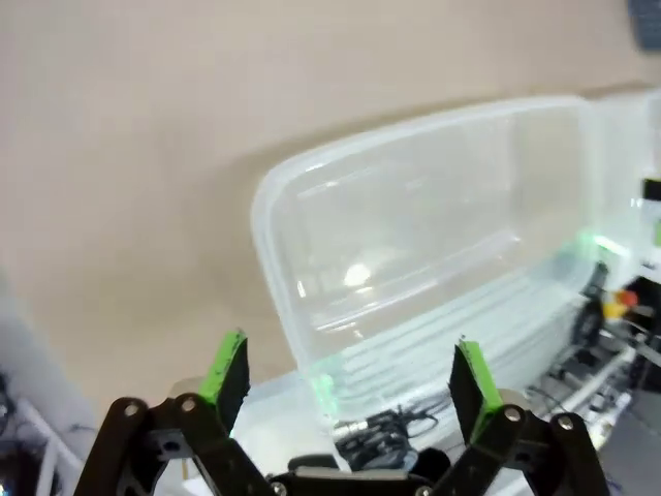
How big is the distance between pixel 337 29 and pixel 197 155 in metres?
0.154

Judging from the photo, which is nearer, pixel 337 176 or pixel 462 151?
pixel 337 176

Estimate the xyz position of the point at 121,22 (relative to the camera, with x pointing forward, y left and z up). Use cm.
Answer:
(21.1, 15.7, 17.3)

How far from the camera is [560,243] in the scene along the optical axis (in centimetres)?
45.7

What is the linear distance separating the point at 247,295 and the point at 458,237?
0.735 ft

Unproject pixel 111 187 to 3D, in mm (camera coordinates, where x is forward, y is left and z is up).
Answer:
(252, 169, 51)

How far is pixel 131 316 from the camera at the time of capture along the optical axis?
291 mm

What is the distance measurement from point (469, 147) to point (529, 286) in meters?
0.448

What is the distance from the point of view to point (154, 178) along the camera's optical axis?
10.35 inches

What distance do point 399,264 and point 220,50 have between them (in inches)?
9.98

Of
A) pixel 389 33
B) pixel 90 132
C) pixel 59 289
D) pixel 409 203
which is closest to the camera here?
pixel 90 132

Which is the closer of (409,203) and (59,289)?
(59,289)

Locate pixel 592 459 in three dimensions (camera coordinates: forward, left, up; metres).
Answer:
(0.071, -0.070, -0.055)

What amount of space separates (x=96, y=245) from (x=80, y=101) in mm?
115

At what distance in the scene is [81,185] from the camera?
24.2 centimetres

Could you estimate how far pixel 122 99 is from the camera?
0.233 m

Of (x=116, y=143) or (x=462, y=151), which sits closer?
(x=116, y=143)

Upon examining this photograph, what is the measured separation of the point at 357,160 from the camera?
317 mm

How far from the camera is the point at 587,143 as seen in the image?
16.63 inches

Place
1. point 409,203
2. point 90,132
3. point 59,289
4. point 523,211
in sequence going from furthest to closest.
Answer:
point 523,211, point 409,203, point 59,289, point 90,132

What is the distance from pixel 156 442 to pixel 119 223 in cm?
22.3

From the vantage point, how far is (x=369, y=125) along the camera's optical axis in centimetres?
31.1

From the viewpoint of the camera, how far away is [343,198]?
0.324 meters
